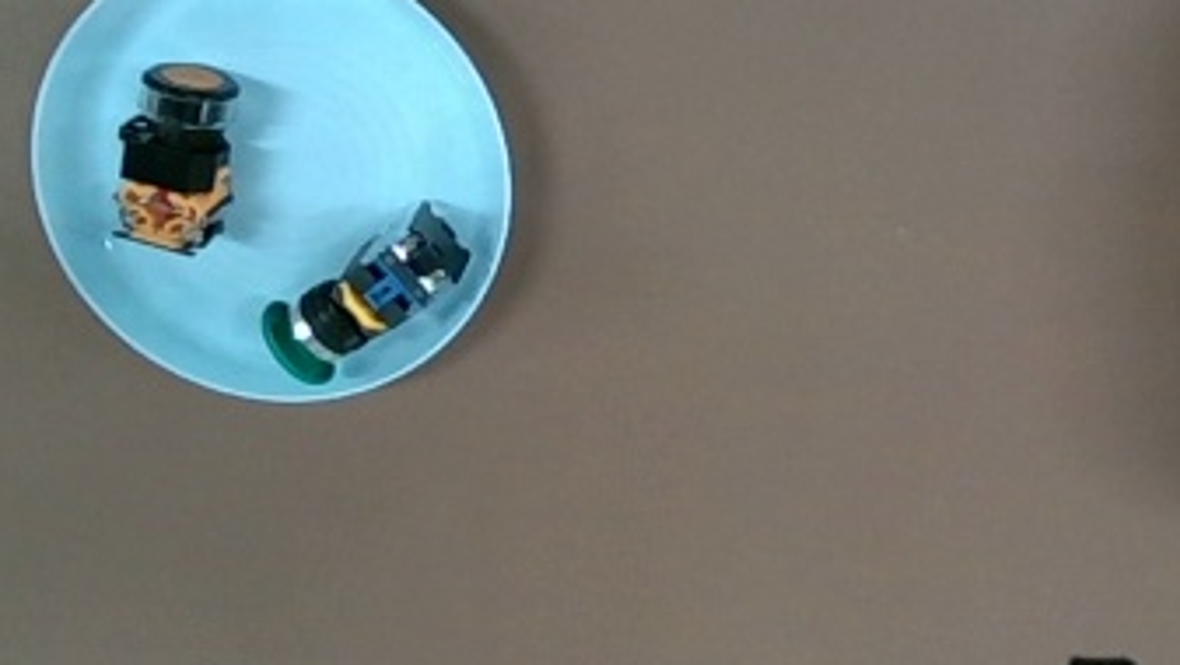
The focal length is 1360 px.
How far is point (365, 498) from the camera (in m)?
0.579
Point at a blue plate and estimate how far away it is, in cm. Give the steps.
Location: (365, 117)
Opposite edges: (33, 171), (509, 171)
Span in the image = 509 − 33 = 476 px
Physical span ≈ 18.5 cm
Distance from the camera = focal length × physical span / span in the image = 1360 × 18.5 / 476 = 52.9 cm
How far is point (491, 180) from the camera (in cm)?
53.1
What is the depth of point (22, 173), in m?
0.541
